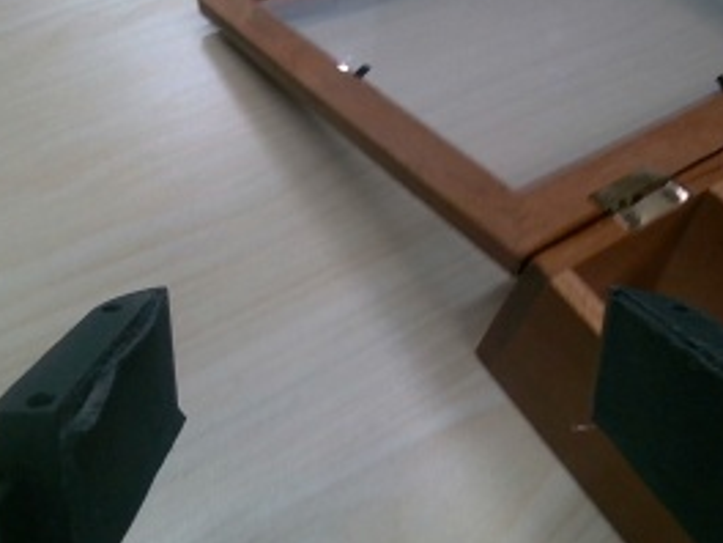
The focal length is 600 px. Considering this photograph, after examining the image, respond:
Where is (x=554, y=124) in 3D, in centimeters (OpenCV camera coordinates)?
(8.2, -6.2, 25.9)

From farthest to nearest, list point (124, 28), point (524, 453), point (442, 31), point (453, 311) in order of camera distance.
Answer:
1. point (442, 31)
2. point (124, 28)
3. point (453, 311)
4. point (524, 453)

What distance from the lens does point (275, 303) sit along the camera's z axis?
0.193 meters

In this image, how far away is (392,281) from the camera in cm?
20.3

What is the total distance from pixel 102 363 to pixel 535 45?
0.274 metres

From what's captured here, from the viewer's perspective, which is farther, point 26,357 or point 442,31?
point 442,31

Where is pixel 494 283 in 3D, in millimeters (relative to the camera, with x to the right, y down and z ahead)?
(45, 4, 207)

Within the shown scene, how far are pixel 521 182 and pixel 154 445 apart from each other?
18.9 cm

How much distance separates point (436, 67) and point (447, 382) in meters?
0.154

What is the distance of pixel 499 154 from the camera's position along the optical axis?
24.4 centimetres

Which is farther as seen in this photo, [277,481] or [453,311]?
[453,311]

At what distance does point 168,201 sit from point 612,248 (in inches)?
5.74

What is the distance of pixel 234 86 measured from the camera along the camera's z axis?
0.819ft

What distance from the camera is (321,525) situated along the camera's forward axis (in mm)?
156

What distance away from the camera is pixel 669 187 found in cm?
17.1

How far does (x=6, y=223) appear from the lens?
7.78 inches

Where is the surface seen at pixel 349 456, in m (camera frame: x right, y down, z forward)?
(-0.004, 0.053, 0.168)

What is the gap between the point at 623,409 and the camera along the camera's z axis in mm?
91

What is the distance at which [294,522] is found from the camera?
0.156 meters

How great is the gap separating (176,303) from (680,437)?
0.149 metres

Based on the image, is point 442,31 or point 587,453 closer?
point 587,453

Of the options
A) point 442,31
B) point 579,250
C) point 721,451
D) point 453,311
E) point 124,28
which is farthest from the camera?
point 442,31

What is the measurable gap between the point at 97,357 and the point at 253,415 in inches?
4.14
